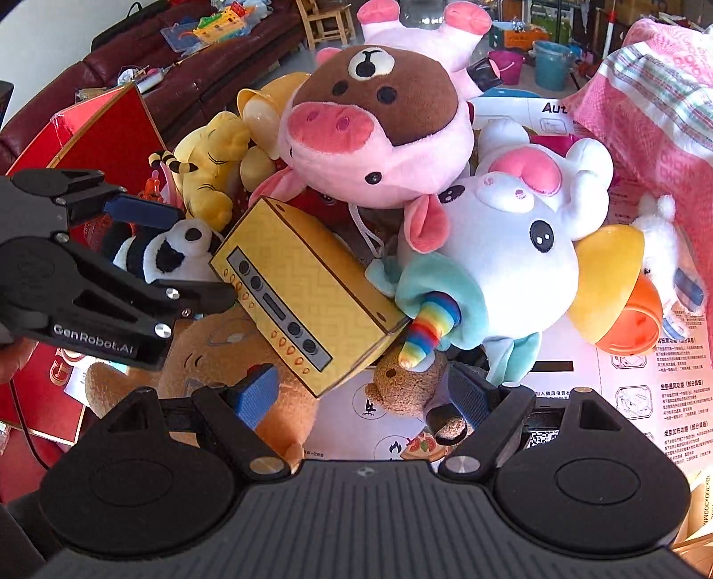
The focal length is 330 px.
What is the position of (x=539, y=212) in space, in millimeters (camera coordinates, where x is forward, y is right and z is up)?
(188, 110, 49)

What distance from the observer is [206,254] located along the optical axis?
228 millimetres

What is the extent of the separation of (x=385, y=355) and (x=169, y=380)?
0.148 metres

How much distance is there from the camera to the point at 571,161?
236 mm

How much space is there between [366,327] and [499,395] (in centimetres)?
8.3

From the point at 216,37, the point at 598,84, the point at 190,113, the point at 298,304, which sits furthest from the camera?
the point at 216,37

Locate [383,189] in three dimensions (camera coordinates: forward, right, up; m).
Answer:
(0.191, 0.010, 0.059)

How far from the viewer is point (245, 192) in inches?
12.21

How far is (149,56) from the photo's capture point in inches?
55.20

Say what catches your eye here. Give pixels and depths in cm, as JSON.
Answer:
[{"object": "small brown bear", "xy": [406, 383], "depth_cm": 20.3}, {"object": "white unicorn plush", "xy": [504, 250], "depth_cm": 18.3}, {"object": "radio", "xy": [308, 290], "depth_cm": 17.1}, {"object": "brown bear hood", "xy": [420, 93], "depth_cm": 16.7}, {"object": "dark sofa", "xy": [178, 76], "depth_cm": 129.6}, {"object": "panda plush", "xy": [174, 250], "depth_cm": 21.6}]

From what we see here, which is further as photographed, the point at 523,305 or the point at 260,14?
the point at 260,14

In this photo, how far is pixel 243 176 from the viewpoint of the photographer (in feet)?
0.896

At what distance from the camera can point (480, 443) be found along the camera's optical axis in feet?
0.206

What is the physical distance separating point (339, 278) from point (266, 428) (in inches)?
3.78

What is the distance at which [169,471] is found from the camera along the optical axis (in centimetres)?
4.8

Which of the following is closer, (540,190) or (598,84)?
(540,190)

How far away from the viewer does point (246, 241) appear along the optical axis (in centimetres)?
18.1

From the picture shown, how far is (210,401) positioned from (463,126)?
0.194 meters
